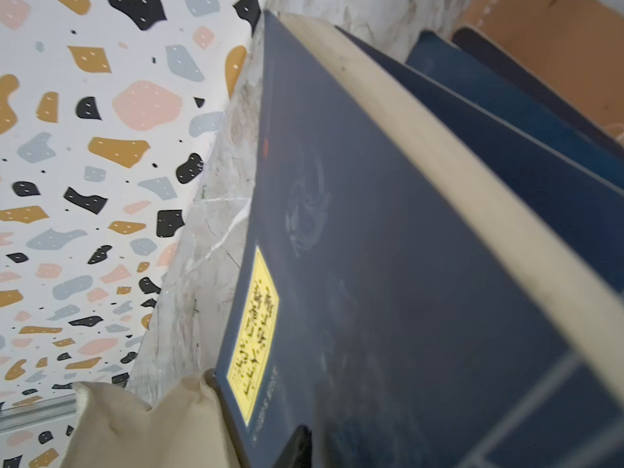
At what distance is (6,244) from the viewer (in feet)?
1.532

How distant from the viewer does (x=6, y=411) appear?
0.744 metres

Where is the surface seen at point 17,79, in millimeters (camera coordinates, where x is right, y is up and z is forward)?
(-248, 123, 345)

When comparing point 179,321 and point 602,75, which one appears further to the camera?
point 179,321

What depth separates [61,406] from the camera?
0.783 metres

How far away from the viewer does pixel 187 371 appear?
453 millimetres

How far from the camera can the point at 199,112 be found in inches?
16.30

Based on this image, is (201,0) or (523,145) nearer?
(523,145)

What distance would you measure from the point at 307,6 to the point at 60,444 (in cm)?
90.2

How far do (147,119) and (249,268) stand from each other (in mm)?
312

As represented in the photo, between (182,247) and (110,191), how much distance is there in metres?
0.099

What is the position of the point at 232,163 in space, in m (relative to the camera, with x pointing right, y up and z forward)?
(-0.074, 0.064, 0.353)

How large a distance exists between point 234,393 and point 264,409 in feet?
0.125

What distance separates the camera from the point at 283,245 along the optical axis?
0.129m

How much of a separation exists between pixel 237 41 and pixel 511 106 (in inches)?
13.51

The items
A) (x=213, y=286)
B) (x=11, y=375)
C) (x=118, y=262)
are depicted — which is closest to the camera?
(x=213, y=286)

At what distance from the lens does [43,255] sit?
0.498 meters

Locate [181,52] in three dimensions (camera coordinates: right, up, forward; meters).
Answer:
(-0.122, 0.164, 0.362)

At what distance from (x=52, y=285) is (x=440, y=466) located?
2.000 ft

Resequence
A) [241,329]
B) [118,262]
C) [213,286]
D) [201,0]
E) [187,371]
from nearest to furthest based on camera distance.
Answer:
1. [241,329]
2. [201,0]
3. [213,286]
4. [187,371]
5. [118,262]

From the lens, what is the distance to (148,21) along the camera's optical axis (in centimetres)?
33.7

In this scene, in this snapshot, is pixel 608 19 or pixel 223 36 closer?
pixel 608 19

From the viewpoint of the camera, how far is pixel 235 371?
0.184 meters
